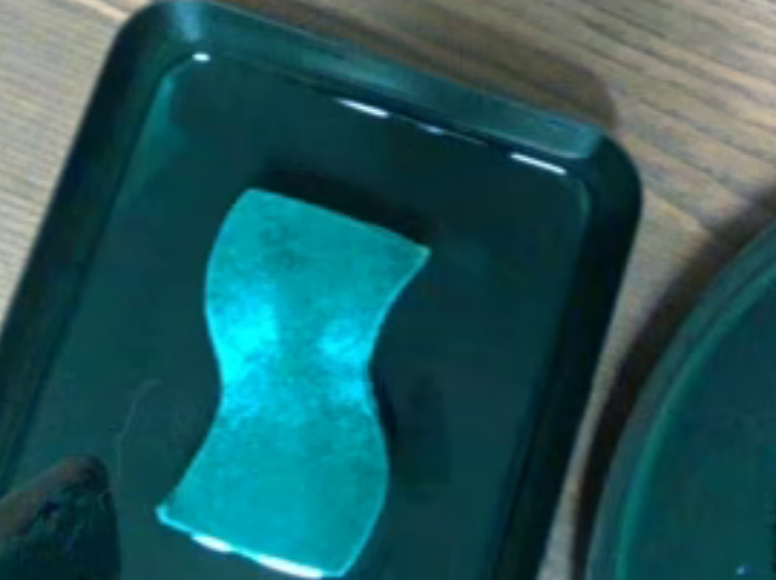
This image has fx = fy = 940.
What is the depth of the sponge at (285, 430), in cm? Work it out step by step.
Real span ≈ 11.5 cm
Endpoints: (259, 561), (330, 209)
Span in the image = √((330 - 259)² + (561 - 209)²) = 359 px
Depth = focal length × real span / span in the image = 940 × 11.5 / 359 = 30.1 cm
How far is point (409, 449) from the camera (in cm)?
33.5
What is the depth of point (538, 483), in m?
0.329
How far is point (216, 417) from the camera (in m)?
0.305
